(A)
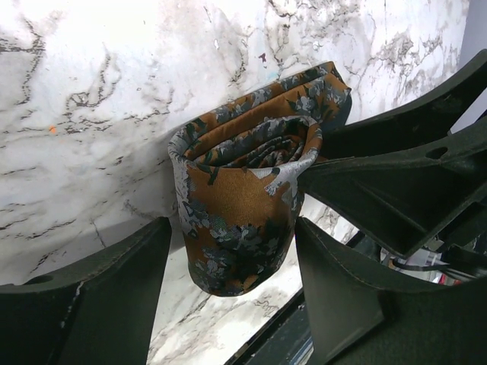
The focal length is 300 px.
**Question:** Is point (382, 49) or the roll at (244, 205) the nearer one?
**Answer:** roll at (244, 205)

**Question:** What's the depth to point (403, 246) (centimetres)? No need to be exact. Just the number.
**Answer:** 17

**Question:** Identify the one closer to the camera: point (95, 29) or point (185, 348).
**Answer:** point (95, 29)

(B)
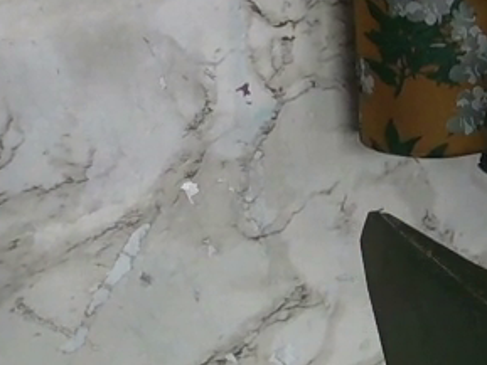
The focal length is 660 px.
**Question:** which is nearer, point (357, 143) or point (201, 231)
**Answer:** point (201, 231)

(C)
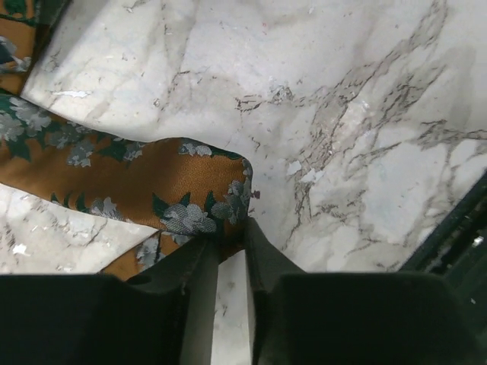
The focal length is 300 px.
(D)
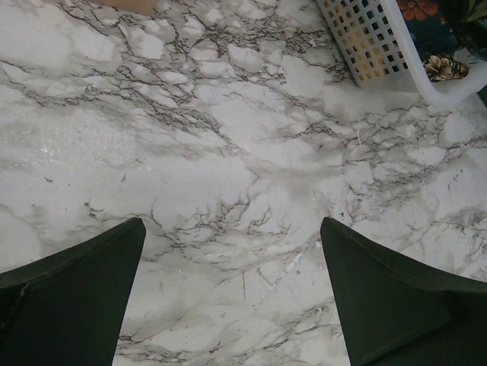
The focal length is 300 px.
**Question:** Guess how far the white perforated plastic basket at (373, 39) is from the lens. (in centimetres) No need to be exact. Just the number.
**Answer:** 27

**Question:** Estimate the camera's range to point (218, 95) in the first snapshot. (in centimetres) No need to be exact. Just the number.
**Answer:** 17

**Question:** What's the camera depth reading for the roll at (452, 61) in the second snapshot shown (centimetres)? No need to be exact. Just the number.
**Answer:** 26

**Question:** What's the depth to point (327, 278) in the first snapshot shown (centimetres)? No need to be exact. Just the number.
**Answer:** 9

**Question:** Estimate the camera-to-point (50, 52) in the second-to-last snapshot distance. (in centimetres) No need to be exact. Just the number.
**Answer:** 15

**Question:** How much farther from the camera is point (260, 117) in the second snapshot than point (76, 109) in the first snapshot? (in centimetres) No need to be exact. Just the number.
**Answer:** 16

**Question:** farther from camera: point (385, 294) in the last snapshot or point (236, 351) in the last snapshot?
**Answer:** point (236, 351) in the last snapshot

